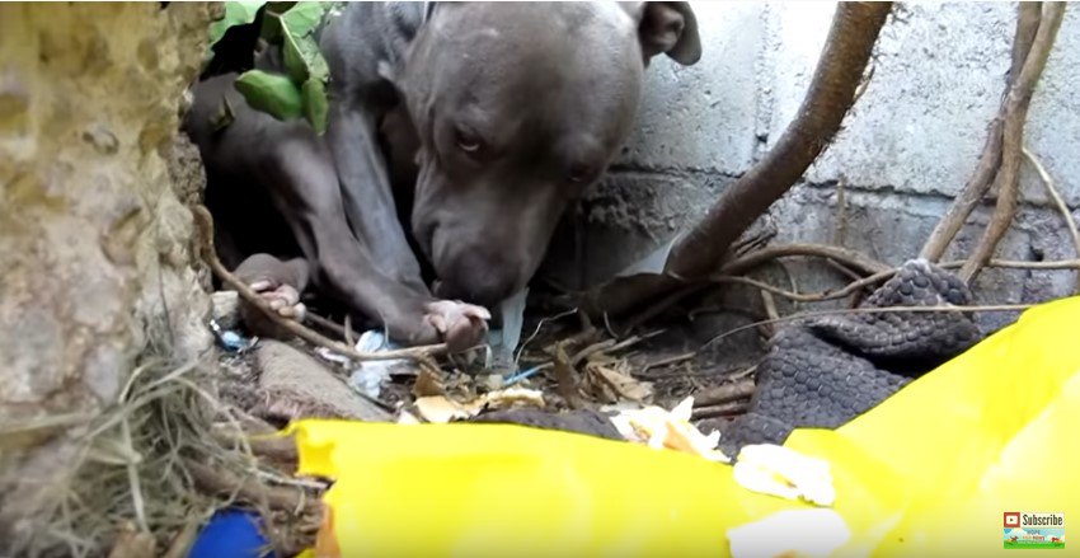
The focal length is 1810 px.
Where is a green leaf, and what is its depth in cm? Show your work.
Location: (271, 94)
Edges: (236, 78), (303, 109)
Apparent span = √((303 - 236)² + (109 - 78)²) = 74 px
Real span ≈ 5.1 cm
Depth = focal length · real span / apparent span = 1810 · 5.1 / 74 = 124.7 cm
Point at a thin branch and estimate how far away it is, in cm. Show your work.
Location: (872, 312)
Edges: (704, 345), (1032, 304)
Apparent span = √((1032 - 704)² + (345 - 304)²) = 331 px
Real span ≈ 19.0 cm
Depth = focal length · real span / apparent span = 1810 · 19.0 / 331 = 103.9 cm
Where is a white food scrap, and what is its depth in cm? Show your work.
Location: (668, 430)
Edges: (611, 417), (729, 458)
Apparent span = √((729 - 611)² + (458 - 417)²) = 125 px
Real span ≈ 6.3 cm
Depth = focal length · real span / apparent span = 1810 · 6.3 / 125 = 91.2 cm
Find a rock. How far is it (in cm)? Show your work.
Location: (306, 388)
Edges: (258, 366), (389, 421)
Apparent span = √((389 - 258)² + (421 - 366)²) = 142 px
Real span ≈ 7.8 cm
Depth = focal length · real span / apparent span = 1810 · 7.8 / 142 = 99.4 cm
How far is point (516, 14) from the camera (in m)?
1.24
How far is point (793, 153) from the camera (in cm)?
116.5
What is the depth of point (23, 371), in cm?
71.4
